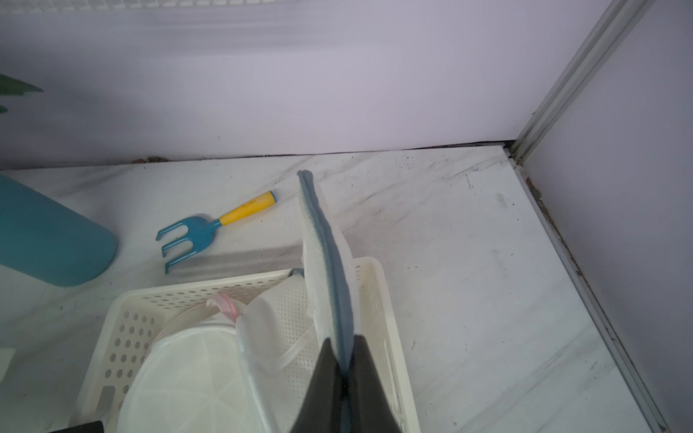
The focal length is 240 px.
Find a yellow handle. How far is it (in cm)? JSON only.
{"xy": [263, 200], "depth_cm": 44.4}
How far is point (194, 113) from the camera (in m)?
0.441
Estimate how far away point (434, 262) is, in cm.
40.6
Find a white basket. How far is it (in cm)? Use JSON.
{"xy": [143, 310], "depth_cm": 31.4}
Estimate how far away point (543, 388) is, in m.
0.320
